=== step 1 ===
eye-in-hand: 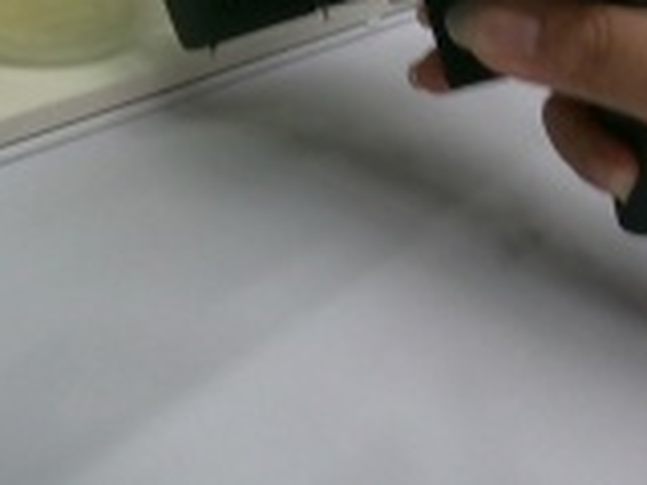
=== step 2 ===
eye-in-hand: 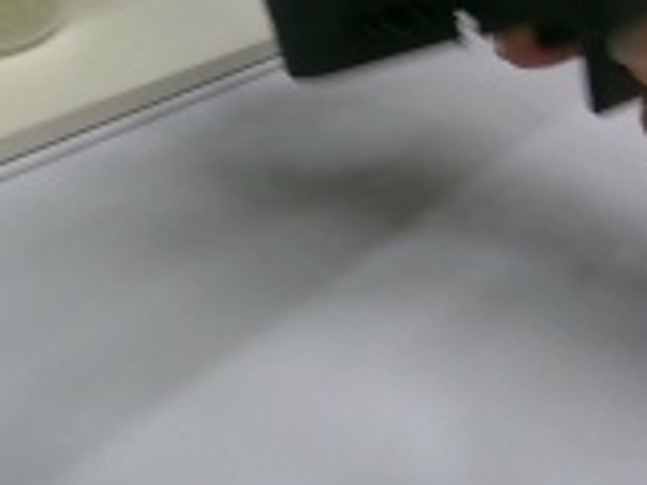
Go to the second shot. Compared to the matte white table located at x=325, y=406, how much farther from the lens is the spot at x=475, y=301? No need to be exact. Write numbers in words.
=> four centimetres
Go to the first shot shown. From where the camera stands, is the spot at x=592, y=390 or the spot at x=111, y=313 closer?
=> the spot at x=111, y=313
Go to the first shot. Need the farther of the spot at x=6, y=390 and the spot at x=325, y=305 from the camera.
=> the spot at x=325, y=305
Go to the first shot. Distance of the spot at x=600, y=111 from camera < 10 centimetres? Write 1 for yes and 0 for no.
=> 0
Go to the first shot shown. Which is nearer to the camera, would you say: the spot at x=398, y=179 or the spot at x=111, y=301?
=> the spot at x=111, y=301
